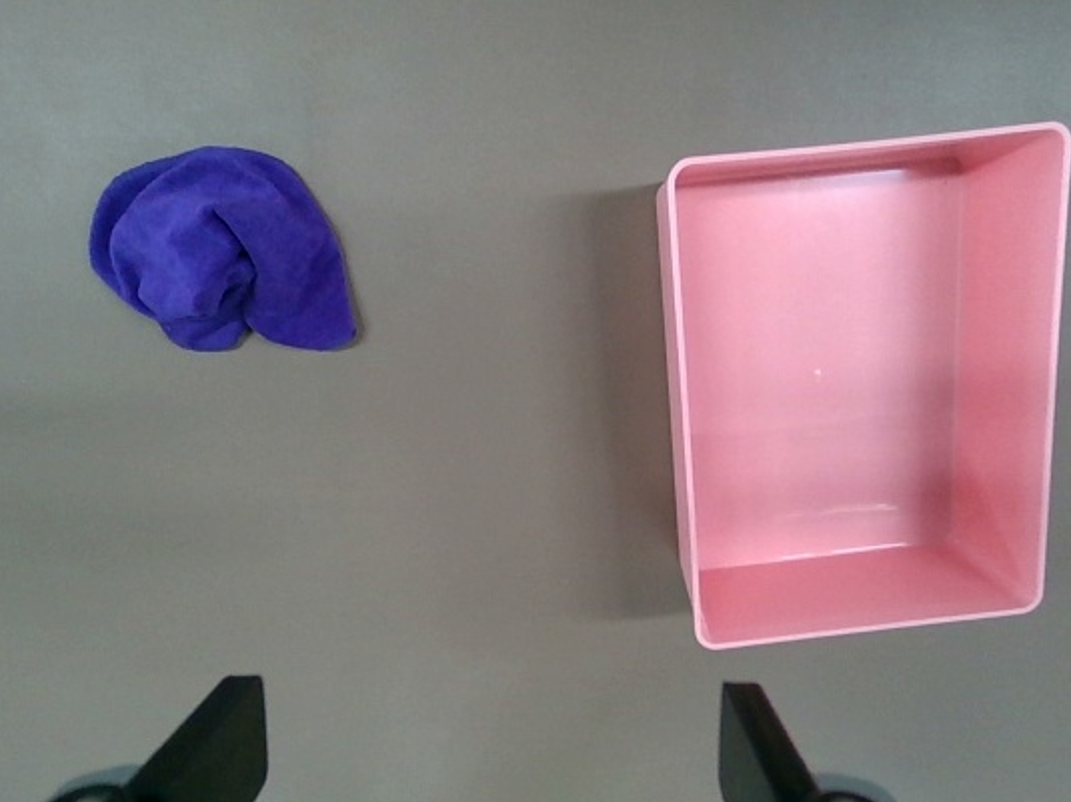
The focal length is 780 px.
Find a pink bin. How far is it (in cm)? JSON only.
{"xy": [863, 293], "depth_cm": 56.7}
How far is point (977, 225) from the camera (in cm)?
54.3
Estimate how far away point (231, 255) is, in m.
0.491
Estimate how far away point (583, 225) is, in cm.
55.0
